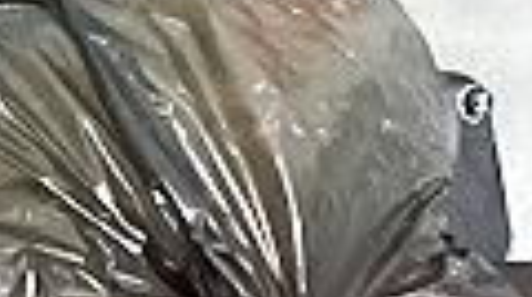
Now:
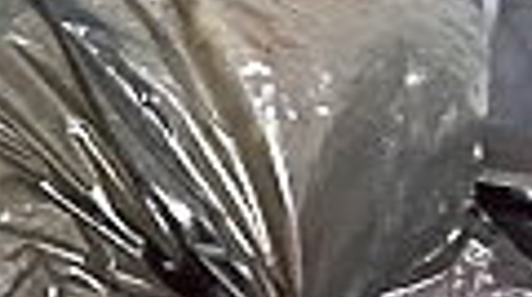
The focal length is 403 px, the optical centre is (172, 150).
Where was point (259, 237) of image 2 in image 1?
moved
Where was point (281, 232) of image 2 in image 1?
moved
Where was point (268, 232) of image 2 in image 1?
moved
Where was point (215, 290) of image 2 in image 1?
moved
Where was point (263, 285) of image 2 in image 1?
moved
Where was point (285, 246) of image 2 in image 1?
moved
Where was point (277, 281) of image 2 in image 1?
moved
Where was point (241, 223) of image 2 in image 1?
moved
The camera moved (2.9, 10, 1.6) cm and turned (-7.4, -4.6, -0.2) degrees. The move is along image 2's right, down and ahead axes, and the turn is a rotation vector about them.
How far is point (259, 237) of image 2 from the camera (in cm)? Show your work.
Same point in image 1: it moved, so can't triangulate
Depth by eye ≈ 11.0 cm
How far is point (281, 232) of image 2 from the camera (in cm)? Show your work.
Same point in image 1: it moved, so can't triangulate
Depth by eye ≈ 11.1 cm
